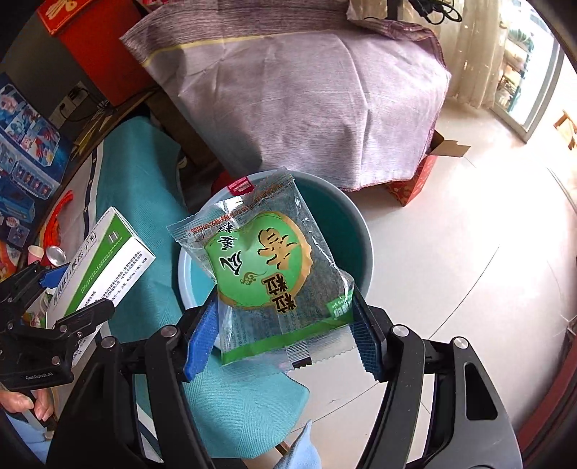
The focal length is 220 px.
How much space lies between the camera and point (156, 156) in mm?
434

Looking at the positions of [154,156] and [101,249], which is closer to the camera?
[101,249]

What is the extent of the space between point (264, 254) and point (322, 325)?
0.042m

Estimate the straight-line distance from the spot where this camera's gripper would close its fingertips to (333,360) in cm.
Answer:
54.7

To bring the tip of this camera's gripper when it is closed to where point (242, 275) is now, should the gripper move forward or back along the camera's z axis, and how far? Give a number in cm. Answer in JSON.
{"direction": "back", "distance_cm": 3.0}

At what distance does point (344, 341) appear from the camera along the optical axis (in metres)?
0.094

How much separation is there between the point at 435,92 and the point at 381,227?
0.452 metres

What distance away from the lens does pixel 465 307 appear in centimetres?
49.7

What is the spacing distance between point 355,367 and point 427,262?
385 mm

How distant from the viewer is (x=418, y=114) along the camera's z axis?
311 millimetres

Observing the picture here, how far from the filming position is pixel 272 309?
0.310ft

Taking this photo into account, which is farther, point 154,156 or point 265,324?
point 154,156

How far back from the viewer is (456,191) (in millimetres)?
651

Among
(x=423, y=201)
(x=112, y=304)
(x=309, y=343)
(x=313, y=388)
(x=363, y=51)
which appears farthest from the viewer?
(x=423, y=201)

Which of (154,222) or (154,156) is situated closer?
(154,222)

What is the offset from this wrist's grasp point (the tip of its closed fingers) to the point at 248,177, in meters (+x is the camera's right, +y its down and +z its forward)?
(-0.051, -0.111, 0.162)

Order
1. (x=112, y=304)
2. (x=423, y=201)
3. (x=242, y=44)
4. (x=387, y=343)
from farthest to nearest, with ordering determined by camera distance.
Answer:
(x=423, y=201)
(x=242, y=44)
(x=112, y=304)
(x=387, y=343)

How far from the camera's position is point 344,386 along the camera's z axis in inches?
19.94

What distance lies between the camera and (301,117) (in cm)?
27.1

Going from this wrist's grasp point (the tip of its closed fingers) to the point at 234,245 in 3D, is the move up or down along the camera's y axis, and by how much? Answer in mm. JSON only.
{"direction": "up", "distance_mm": 30}

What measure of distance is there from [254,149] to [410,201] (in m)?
0.613

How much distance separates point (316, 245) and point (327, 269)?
0.041 feet

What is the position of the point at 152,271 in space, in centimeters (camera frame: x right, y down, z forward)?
(-15.6, 4.6, 22.5)

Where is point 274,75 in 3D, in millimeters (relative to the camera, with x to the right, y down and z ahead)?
(-18, -251, 291)

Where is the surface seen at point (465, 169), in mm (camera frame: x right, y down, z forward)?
(756, -265, 673)

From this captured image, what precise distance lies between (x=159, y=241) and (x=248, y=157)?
17.5 centimetres

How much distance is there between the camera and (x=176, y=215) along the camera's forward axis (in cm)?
35.1
